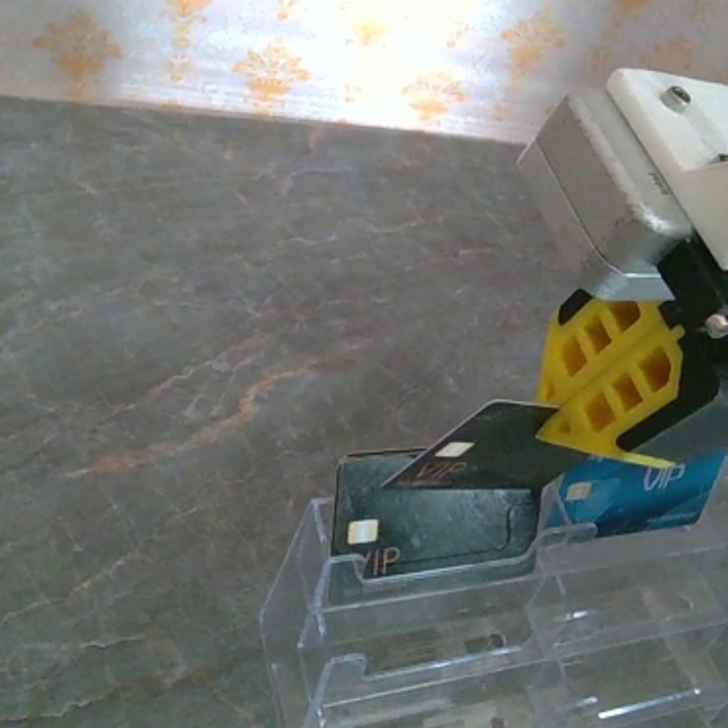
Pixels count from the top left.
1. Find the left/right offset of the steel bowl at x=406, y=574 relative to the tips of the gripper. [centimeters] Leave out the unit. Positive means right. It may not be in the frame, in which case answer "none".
none
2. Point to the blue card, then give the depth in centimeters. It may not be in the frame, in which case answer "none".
x=646, y=496, 33 cm
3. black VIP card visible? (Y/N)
Y
